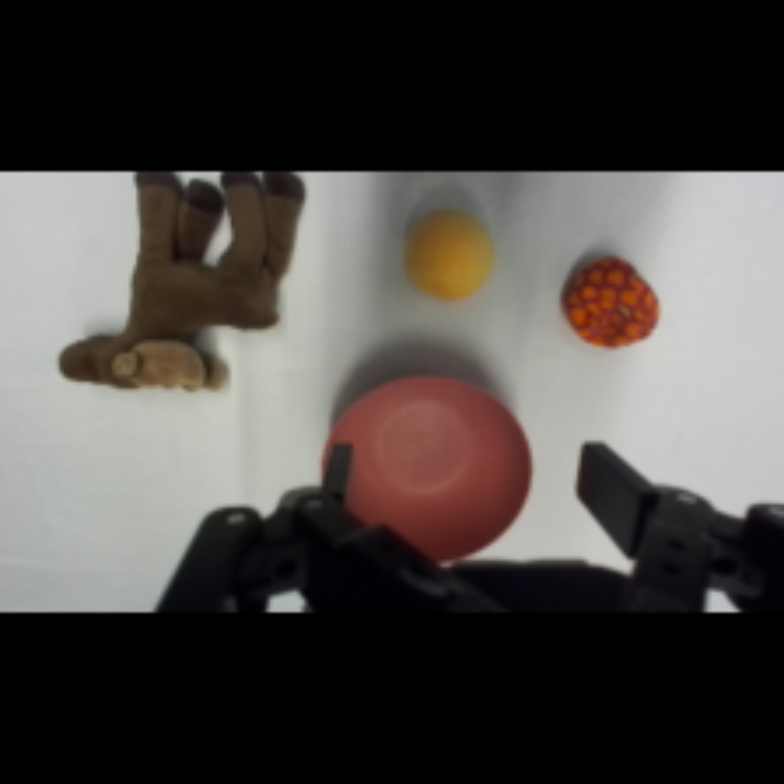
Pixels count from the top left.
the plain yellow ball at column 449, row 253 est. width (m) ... 0.064
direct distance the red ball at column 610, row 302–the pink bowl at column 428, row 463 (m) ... 0.210
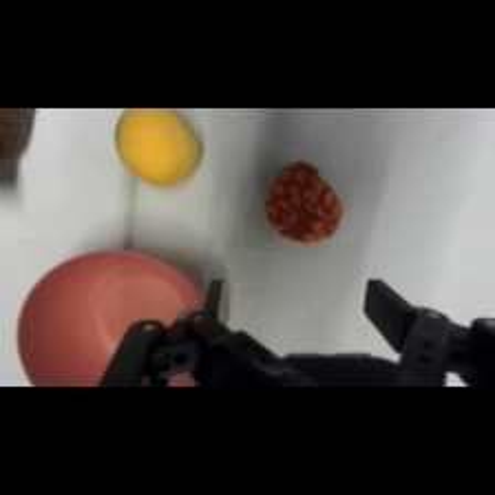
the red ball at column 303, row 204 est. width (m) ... 0.058
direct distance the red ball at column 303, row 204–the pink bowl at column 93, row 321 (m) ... 0.244
